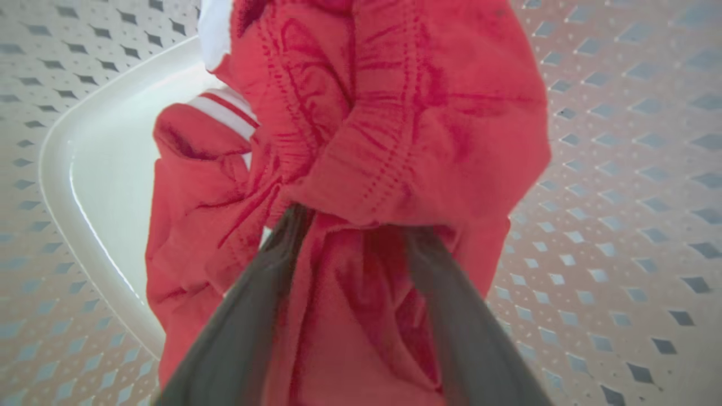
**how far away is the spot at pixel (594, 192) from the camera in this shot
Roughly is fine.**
Around 5 inches

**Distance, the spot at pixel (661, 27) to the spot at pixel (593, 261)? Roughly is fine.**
Around 4 inches

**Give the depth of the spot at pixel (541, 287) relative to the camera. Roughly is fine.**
Around 6 inches

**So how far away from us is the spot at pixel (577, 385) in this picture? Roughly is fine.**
Around 4 inches

